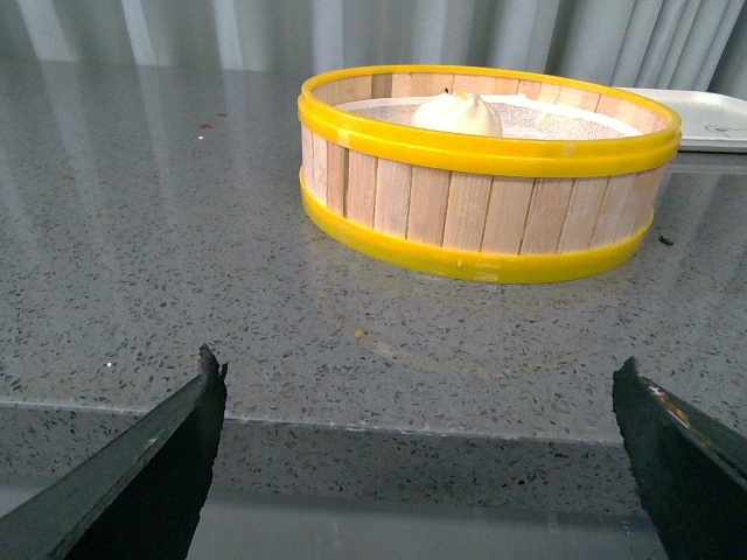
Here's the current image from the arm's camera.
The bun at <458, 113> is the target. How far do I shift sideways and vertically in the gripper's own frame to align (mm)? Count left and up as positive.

(-41, 21)

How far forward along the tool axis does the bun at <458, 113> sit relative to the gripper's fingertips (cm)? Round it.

21

